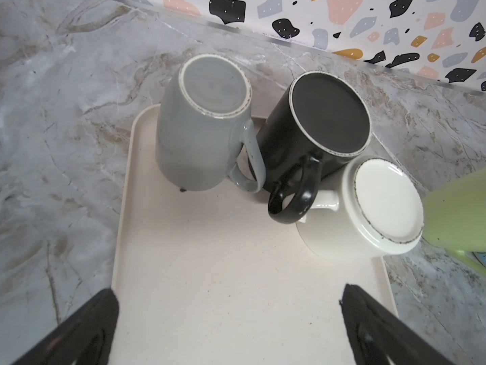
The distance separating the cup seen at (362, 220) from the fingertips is 13.1 cm.
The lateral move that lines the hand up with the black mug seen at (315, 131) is 6.3 cm right.
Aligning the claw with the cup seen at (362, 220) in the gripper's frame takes 10.2 cm right and 2.4 cm down.
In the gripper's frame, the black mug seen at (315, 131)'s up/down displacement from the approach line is 3.5 cm up.
